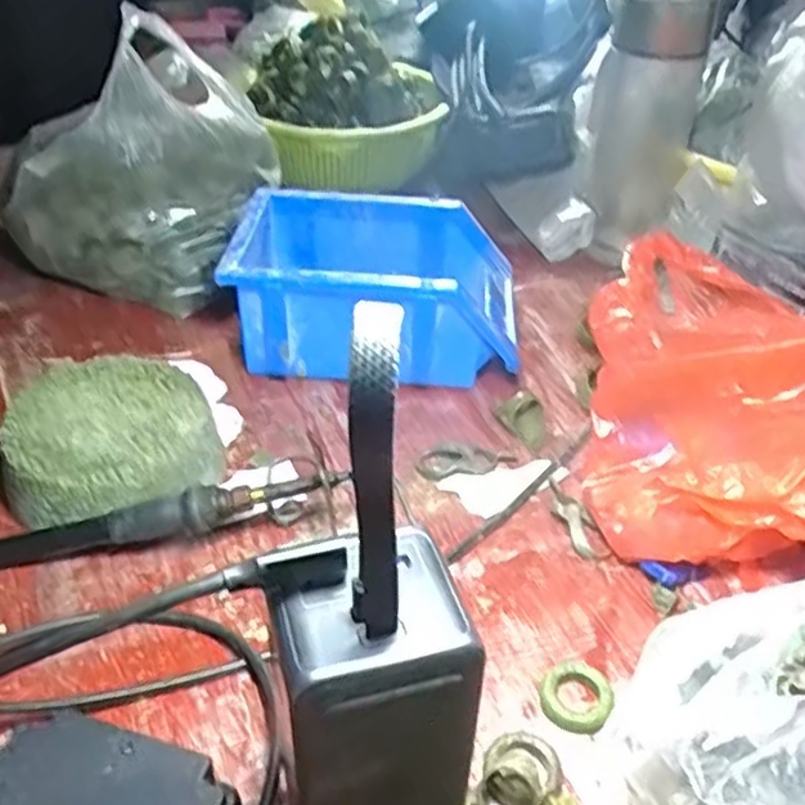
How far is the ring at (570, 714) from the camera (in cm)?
35.5
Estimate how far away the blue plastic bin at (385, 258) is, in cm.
55.6
